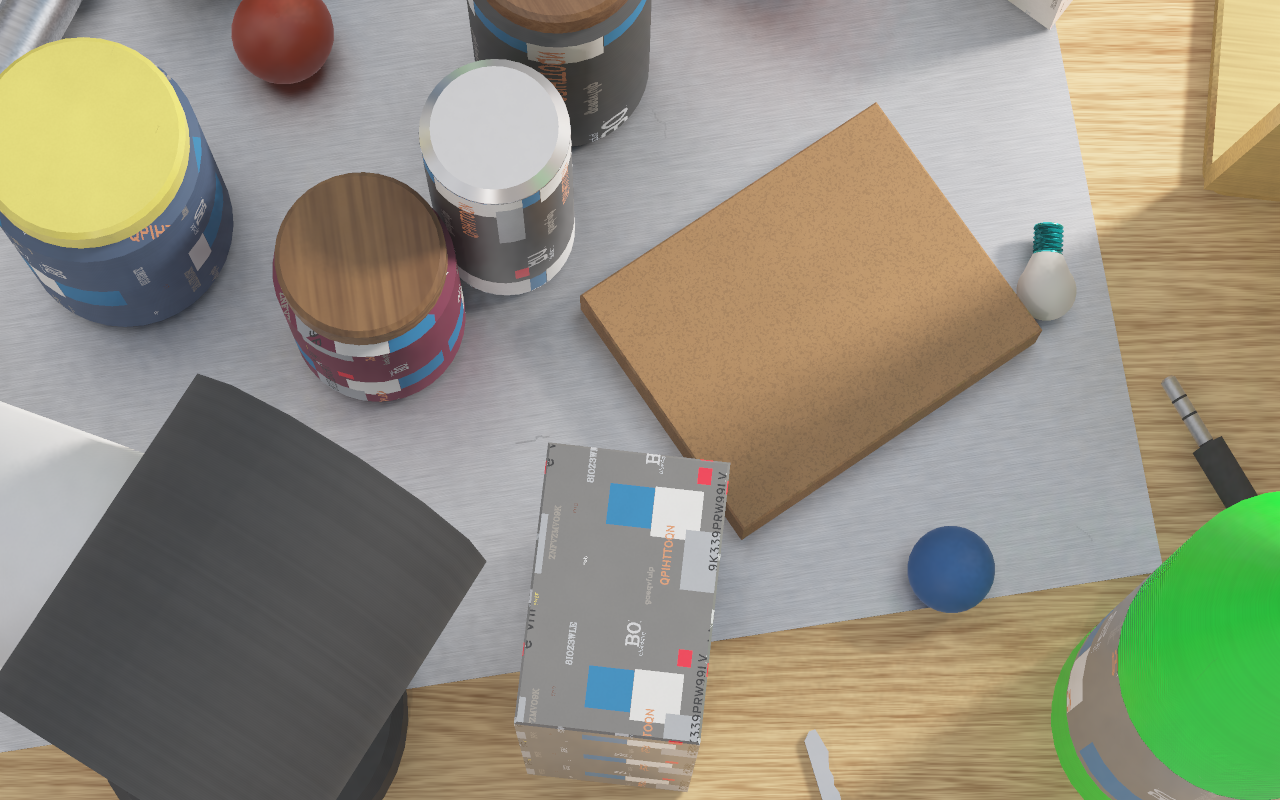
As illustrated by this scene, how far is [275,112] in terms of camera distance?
1198 mm

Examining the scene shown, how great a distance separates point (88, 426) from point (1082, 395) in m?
0.384

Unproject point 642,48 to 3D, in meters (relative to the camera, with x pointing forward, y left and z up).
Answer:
(1.136, -0.001, 0.131)

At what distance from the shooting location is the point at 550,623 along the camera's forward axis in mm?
988

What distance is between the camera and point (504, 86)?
1.061 meters

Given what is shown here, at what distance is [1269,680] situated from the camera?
2.908 feet

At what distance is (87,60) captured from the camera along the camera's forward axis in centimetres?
107.6

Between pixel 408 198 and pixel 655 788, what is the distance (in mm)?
241

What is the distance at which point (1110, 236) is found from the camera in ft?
3.908

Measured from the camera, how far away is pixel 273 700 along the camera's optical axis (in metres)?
0.711

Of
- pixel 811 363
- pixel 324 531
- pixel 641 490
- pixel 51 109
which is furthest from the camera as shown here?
pixel 811 363

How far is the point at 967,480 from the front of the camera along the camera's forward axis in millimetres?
1169

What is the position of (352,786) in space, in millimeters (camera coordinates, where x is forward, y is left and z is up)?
(1106, 105, -141)

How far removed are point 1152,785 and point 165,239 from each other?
39.7 cm

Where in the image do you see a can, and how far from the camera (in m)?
(501, 173), 1.054 m

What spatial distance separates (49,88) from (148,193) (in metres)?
0.053

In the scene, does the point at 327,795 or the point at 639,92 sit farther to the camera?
the point at 639,92

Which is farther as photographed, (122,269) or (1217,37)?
(1217,37)
